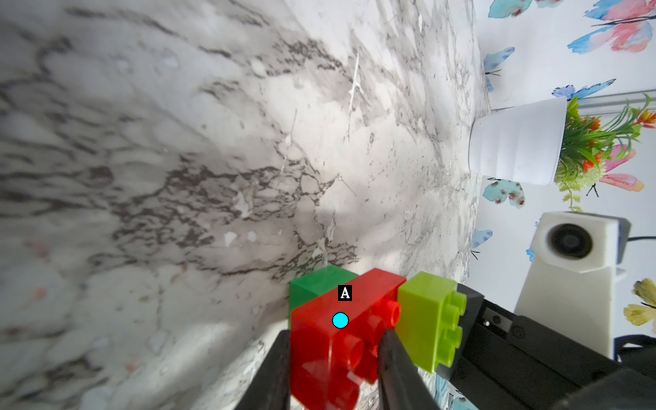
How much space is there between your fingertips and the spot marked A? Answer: 2.6 cm
